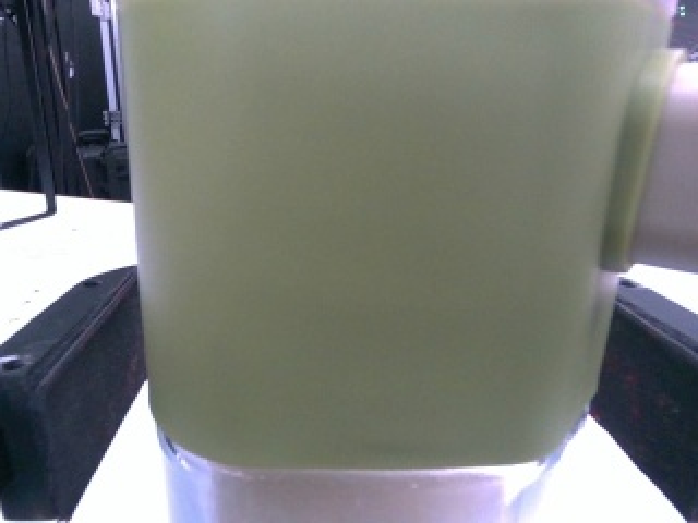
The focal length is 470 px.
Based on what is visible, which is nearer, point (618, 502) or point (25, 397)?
point (25, 397)

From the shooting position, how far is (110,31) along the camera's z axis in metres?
2.17

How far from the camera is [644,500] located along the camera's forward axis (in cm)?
14.8

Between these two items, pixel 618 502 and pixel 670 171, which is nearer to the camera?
pixel 670 171

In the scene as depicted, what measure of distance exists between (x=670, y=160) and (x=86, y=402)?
0.08m

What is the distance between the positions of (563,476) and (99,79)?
2540 millimetres

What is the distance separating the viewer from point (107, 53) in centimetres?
217.4

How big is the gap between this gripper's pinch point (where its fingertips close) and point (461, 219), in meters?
0.07

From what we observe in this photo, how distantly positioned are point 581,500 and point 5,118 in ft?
7.23

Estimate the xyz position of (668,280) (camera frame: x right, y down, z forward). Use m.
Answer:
(0.213, 0.013, 0.338)

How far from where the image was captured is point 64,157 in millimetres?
1386

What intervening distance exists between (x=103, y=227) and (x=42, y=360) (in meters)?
0.39

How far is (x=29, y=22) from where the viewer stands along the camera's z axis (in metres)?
1.09

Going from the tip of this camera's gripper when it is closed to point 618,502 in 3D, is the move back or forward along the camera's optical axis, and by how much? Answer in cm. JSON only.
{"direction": "forward", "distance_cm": 3.4}

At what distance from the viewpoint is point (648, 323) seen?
0.258 feet

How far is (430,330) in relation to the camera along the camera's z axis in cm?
4.3

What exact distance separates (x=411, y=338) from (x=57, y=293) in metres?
0.29

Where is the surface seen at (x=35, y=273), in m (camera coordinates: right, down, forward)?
(-0.209, 0.008, 0.297)

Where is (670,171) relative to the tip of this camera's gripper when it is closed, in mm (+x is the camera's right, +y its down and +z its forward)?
(28, -16, -71)

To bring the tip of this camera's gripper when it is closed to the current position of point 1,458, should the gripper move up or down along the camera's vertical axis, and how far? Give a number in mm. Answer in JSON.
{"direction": "down", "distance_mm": 17}

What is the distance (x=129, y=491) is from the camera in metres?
0.14

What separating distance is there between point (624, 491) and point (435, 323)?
147 mm

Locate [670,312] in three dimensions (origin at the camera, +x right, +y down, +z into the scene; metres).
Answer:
(0.052, 0.008, 0.082)

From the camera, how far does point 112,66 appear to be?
221.9 centimetres
